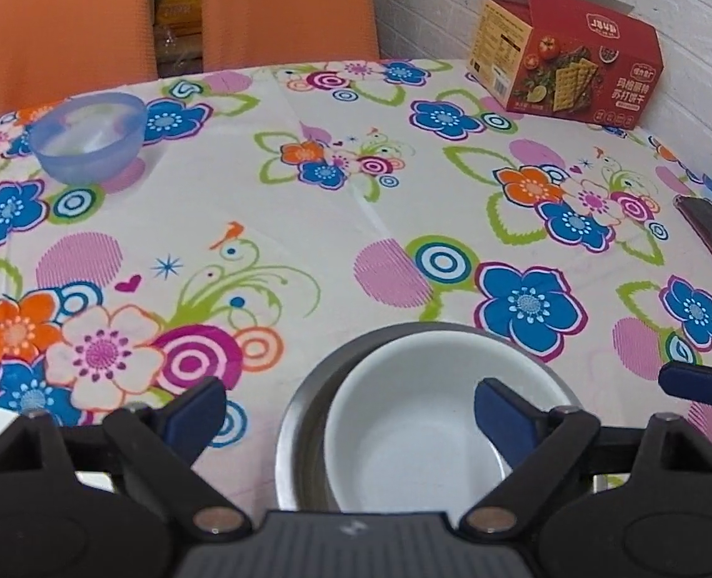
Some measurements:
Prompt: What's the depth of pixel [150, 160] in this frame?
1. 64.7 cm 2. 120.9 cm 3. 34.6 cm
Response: 3

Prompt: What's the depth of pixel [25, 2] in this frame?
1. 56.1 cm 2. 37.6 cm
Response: 1

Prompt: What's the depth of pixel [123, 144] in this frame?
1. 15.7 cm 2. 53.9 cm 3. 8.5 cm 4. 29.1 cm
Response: 4

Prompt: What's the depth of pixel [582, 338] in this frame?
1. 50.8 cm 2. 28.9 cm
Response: 2

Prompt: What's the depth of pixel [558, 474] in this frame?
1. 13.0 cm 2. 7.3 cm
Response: 2

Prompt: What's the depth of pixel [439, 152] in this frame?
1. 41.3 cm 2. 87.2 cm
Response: 1

